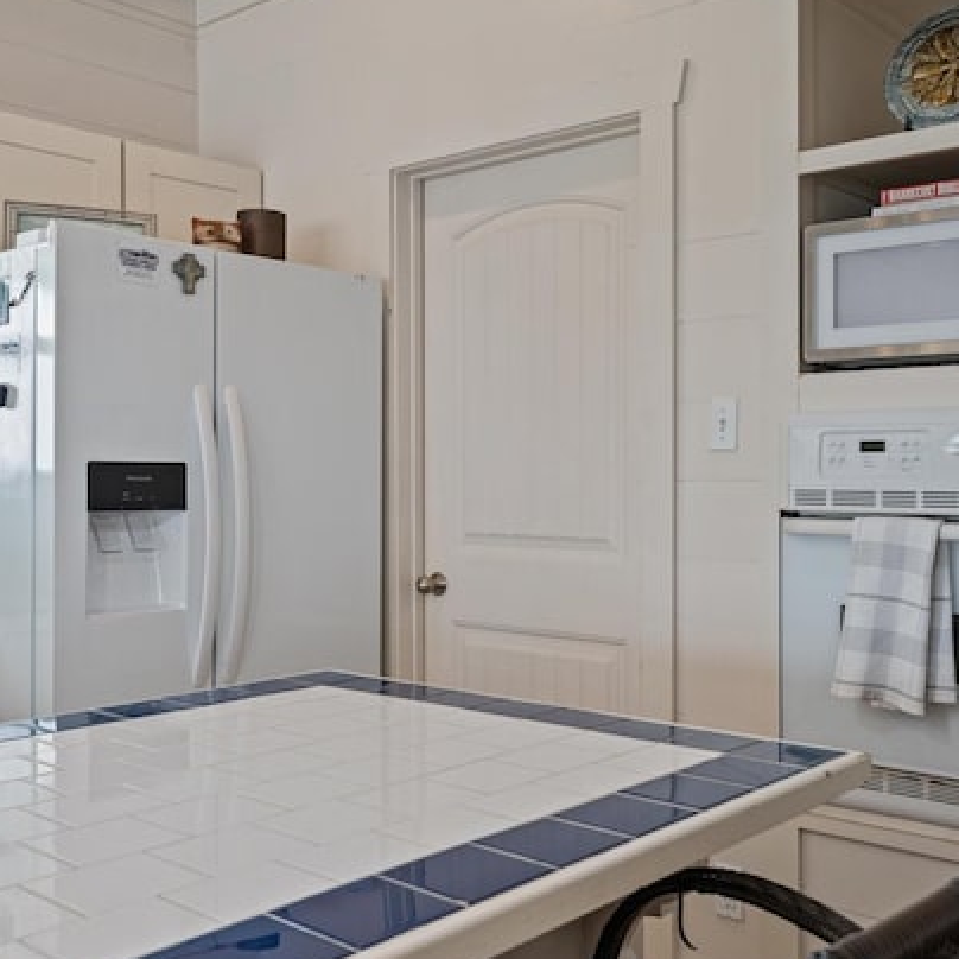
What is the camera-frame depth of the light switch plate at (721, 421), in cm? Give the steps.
Edges: (723, 397), (723, 451)
True size across the view ≈ 11.8 cm
Size in the image = 451 - 397 = 54 px
Focal length ≈ 1190 px
Depth = focal length × true size / size in the image = 1190 × 11.8 / 54 = 260.0 cm
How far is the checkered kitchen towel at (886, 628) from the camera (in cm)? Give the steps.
Edges: (893, 517), (893, 711)
True size across the view ≈ 35.8 cm
Size in the image = 711 - 517 = 194 px
Depth = focal length × true size / size in the image = 1190 × 35.8 / 194 = 219.6 cm
